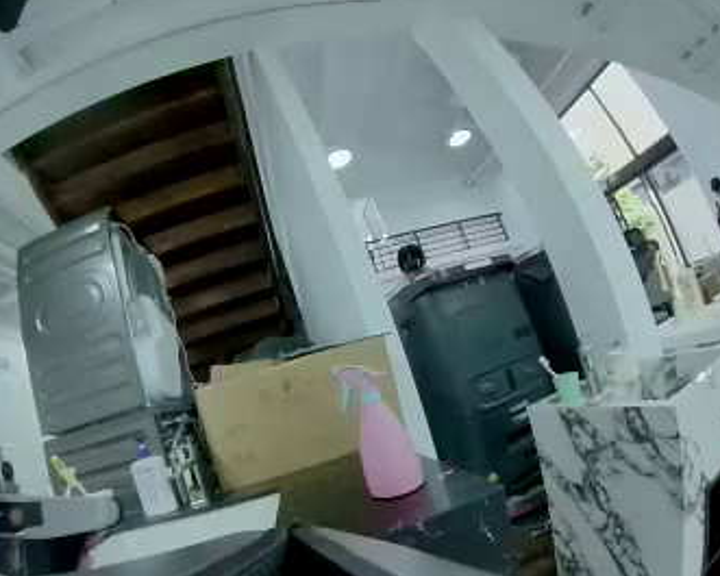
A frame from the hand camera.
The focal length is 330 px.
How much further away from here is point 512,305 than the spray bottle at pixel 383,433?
94.6 centimeters.
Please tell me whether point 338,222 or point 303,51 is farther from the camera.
Point 303,51.
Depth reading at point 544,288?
157.3 centimeters.
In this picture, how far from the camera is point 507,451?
113.9 centimeters.
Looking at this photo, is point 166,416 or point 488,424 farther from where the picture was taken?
Point 488,424.
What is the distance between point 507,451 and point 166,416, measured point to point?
129.9 centimeters.
